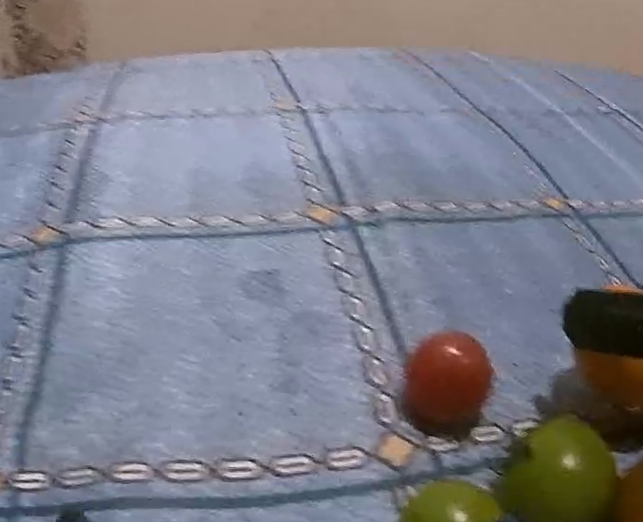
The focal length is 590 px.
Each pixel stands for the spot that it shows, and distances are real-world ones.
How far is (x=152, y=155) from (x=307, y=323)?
0.499 ft

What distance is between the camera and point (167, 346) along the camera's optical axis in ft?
0.65

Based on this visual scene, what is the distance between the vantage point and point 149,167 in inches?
11.66

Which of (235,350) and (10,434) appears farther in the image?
(235,350)

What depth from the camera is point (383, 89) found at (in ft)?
1.38

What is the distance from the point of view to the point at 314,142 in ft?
1.09

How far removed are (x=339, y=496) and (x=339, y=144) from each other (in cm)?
22.1

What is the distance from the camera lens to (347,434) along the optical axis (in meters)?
0.17

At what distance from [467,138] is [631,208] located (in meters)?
0.11

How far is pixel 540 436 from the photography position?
0.15 meters

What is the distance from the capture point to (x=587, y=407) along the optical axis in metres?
0.19

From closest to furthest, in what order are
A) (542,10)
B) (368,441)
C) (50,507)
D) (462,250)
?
(50,507) < (368,441) < (462,250) < (542,10)

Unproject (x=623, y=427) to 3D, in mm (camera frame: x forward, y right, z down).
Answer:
(180, 108, 54)

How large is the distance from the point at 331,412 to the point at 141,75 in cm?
35.4

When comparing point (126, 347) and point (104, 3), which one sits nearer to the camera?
point (126, 347)

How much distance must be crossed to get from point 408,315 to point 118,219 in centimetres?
13.7

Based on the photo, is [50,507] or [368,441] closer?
[50,507]

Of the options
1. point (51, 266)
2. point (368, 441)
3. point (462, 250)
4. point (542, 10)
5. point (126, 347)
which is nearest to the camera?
point (368, 441)

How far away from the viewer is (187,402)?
0.587 ft

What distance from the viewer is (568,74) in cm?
49.7

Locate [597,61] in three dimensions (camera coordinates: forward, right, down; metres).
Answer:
(1.158, 0.614, -0.471)

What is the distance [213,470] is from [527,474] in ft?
0.29

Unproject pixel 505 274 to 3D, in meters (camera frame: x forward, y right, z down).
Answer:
(0.246, 0.080, 0.004)
